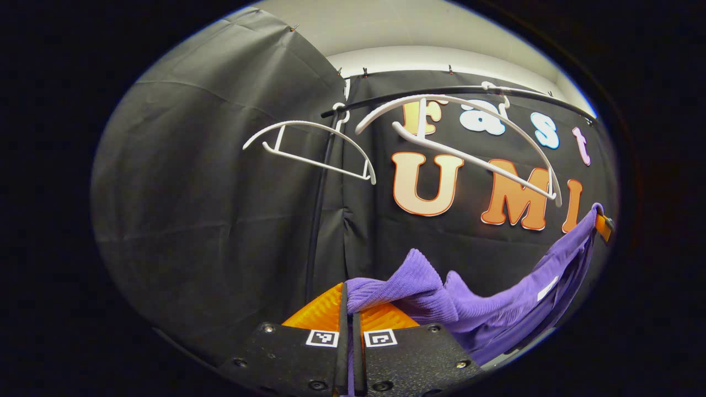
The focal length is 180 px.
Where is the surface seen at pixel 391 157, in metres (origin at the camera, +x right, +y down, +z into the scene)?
(0.187, -0.233, 0.790)

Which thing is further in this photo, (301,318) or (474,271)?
(474,271)

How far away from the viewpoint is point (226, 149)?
361 millimetres

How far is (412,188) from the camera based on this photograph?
0.714m

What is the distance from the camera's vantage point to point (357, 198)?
2.701 feet

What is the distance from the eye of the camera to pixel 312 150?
0.715 meters

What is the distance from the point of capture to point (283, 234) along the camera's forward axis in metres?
0.551

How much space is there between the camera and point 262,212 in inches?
18.89

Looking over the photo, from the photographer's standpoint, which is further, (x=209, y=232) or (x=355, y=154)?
(x=355, y=154)

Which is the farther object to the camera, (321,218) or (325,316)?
(321,218)

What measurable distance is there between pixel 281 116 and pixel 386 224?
2.168 feet

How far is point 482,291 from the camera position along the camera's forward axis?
1.508 ft

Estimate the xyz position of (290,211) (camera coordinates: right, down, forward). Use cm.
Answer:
(-21.2, 4.1, 58.5)

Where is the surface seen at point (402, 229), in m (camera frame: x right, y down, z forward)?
(0.214, 0.135, 0.718)

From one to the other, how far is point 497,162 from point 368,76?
40.50 inches

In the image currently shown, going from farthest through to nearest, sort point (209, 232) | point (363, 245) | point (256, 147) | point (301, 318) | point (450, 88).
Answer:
1. point (363, 245)
2. point (256, 147)
3. point (209, 232)
4. point (450, 88)
5. point (301, 318)

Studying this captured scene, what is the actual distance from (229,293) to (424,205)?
0.767 metres

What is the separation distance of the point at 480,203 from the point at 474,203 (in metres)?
0.028

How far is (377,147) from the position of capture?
2.760 feet

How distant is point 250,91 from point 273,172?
0.328 meters

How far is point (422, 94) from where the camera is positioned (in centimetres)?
25.1

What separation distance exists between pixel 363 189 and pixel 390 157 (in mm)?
214

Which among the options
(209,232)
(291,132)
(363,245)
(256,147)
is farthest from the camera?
(363,245)
